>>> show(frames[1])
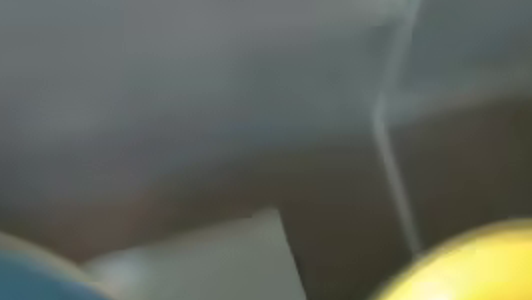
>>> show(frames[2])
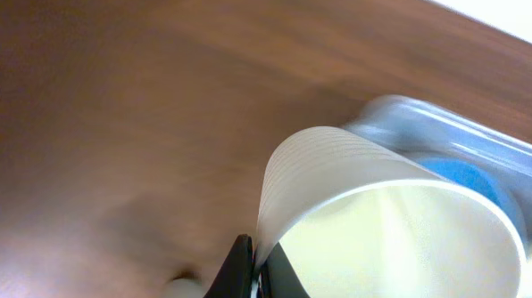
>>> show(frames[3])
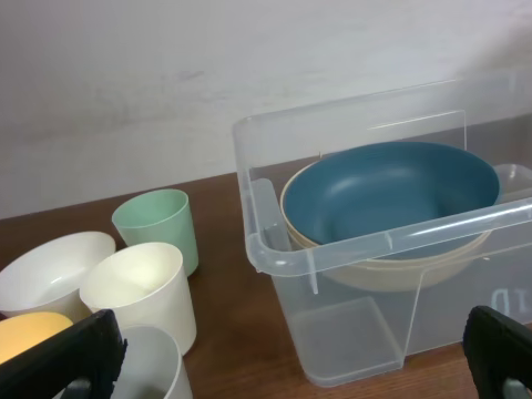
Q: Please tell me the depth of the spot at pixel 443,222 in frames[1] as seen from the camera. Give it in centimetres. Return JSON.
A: {"result_cm": 22.0}
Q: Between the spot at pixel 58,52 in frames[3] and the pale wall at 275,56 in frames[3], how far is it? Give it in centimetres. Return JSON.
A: {"result_cm": 31.5}
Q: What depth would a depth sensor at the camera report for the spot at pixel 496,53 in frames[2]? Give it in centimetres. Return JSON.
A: {"result_cm": 37.2}
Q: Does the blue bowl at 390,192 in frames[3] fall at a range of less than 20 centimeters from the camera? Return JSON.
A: {"result": false}
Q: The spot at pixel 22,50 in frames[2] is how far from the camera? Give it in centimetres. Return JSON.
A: {"result_cm": 30.7}
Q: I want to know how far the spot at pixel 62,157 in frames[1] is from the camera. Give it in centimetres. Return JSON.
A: {"result_cm": 20.6}
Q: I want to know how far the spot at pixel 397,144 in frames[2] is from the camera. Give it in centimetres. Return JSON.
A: {"result_cm": 35.4}
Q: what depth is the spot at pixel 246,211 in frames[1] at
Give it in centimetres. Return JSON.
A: {"result_cm": 21.9}
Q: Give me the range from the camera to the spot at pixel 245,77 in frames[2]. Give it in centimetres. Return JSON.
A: {"result_cm": 33.7}
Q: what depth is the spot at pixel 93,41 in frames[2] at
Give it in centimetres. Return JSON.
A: {"result_cm": 31.5}
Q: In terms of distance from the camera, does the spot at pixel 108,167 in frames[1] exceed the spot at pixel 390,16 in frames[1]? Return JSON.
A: {"result": true}
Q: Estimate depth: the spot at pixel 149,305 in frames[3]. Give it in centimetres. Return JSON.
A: {"result_cm": 26.3}
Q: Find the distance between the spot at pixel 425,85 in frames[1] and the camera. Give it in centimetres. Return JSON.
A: {"result_cm": 22.4}
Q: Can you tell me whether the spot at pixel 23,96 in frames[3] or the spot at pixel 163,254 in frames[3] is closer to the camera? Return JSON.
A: {"result": "spot at pixel 163,254 in frames[3]"}
